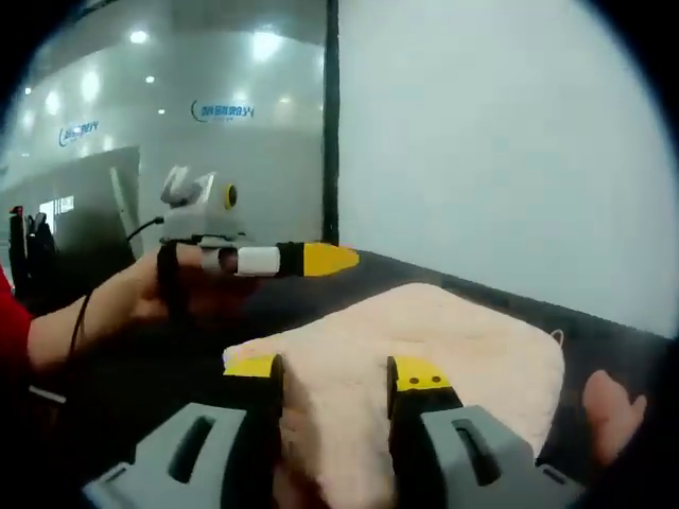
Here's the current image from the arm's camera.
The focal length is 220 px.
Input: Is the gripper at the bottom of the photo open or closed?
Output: It is partly open.
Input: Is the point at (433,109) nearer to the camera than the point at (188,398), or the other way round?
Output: the point at (188,398)
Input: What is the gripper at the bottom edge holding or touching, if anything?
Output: Its jaws are around part of a pale peach cloth.
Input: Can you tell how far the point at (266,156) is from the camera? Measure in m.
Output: 0.720m
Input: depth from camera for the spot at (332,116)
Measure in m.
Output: 0.781m
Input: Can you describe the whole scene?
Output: A pale, soft-looking cloth lies on a dark surface, with yellow-tipped gripper jaws at the bottom of the view. On the left, an arm in a red sleeve reaches in with another yellow-tipped device at the hand, and part of a hand shows at the right. Behind are a plain white panel and a shiny grey wall with blue lettering and reflected lights.
